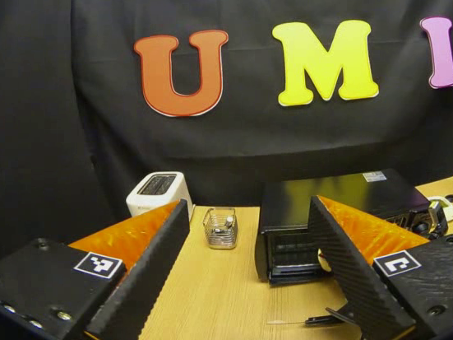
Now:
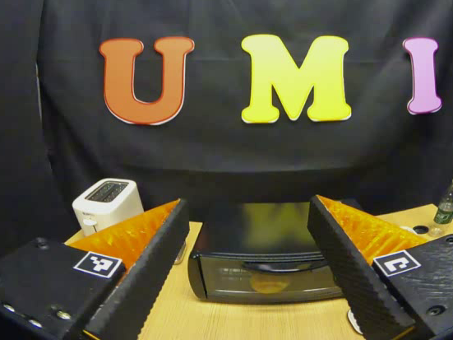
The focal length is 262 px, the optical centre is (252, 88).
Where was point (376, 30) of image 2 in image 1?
[395, 12]
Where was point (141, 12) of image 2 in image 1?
[171, 9]
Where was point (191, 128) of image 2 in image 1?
[230, 116]
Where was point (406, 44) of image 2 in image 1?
[423, 23]
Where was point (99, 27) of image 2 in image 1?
[130, 27]
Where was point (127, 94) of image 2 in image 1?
[166, 88]
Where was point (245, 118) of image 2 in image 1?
[282, 101]
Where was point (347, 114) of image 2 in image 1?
[375, 92]
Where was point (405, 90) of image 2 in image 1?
[426, 66]
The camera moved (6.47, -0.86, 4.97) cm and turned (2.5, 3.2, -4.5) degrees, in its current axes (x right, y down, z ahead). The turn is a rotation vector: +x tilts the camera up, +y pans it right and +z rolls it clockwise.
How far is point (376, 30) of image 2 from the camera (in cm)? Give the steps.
Match in image 1: (395, 12)
Lens distortion: too large to triangulate
Depth by eye ≈ 76.1 cm
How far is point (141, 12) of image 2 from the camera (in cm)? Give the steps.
Match in image 1: (171, 9)
Lens distortion: too large to triangulate
Depth by eye ≈ 73.8 cm
